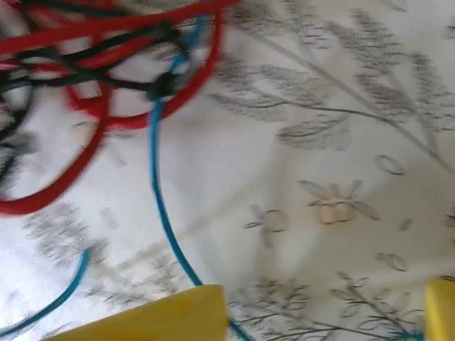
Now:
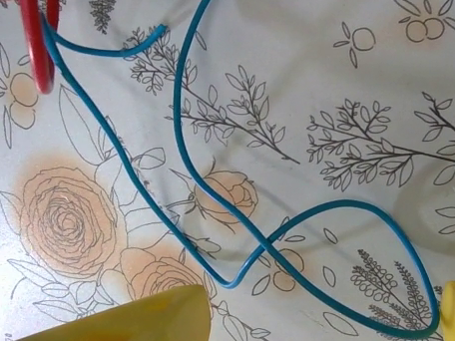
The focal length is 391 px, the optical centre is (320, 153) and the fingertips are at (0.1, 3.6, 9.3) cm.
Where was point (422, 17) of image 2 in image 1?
[332, 201]
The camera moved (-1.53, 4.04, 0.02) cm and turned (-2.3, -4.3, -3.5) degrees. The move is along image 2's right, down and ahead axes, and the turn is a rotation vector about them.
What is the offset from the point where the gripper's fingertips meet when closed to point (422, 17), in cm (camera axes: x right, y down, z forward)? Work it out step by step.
Match in image 1: (332, 201)
Lens distortion: small
With the camera's turn undone = (332, 201) rotated by (2.3, 4.3, 3.5) degrees = (359, 187)
Parallax in y = 187 - 17 = 170 px
Pixels from centre = 187 - 153 = 34 px
Depth = (focal length * move down - pixels from centre * move ahead) / parallax = (391 * 4.04 - 34 * 0.02) / 170 = (1579.64 - 0.68) / 170 = 1578.96 / 170 = 9.3 cm
Right of the camera = (x - centre x) * depth / focal length = (422 - 320) * 9.3 / 391 = 2.4 cm
Down from the camera = (y - centre y) * depth / focal length = (17 - 153) * 9.3 / 391 = -3.2 cm
Offset = (right, down, depth) - fingertips = (2.4, -3.2, 9.3) - (0.1, 3.6, 9.3) = (2.3, -6.8, 0.0) cm
If I closed now, would that point be between the fingertips? no
